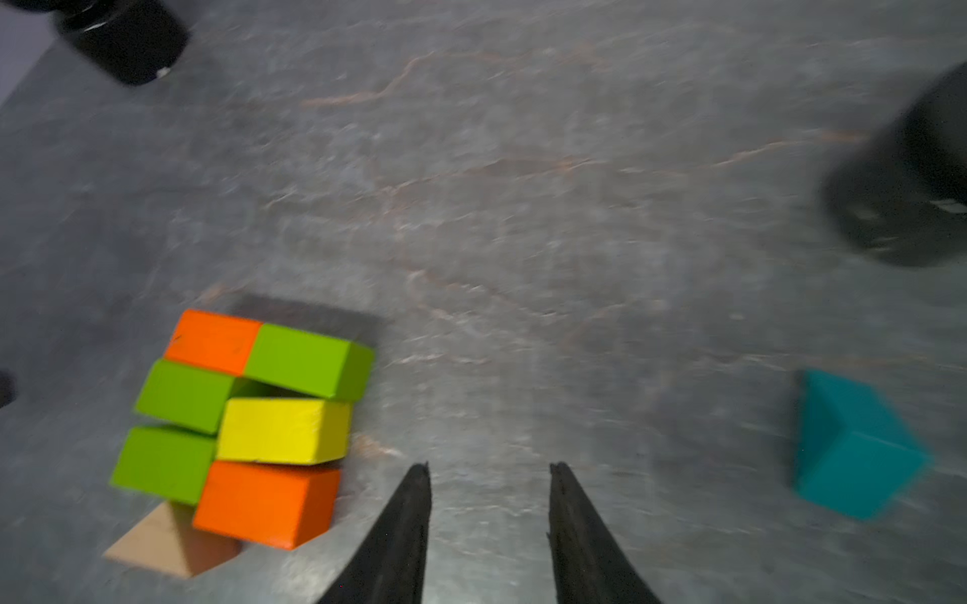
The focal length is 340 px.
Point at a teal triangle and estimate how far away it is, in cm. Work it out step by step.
Position in the image: (853, 449)
Opposite edges: (836, 511), (873, 389)
Size in the image = √((873 - 836)² + (511 - 389)²) = 127 px
True size ≈ 5.6 cm
Depth = focal length × true size / size in the image = 340 × 5.6 / 127 = 15.0 cm
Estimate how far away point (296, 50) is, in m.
0.321
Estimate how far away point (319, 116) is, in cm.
28.8
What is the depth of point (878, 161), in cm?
17.0
